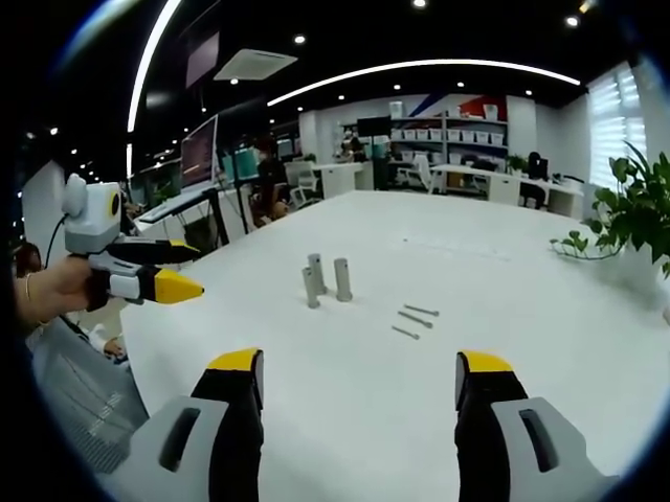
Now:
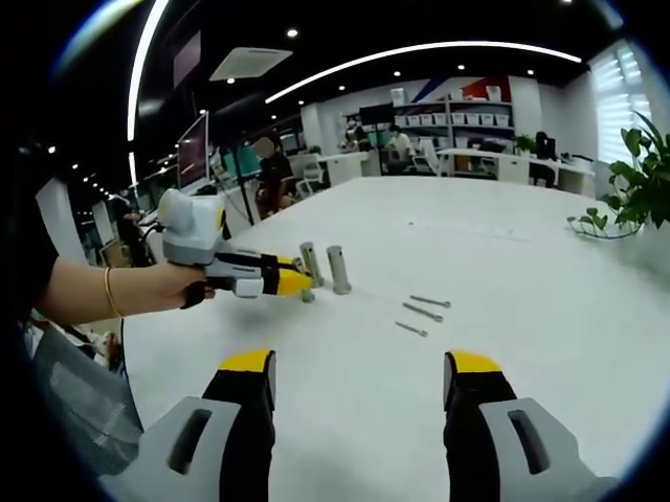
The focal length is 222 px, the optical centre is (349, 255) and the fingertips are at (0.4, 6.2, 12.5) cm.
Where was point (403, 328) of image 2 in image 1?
[398, 332]
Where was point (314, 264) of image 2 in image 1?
[320, 273]
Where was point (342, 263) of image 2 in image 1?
[347, 274]
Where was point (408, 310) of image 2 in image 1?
[402, 317]
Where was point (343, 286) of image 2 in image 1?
[346, 294]
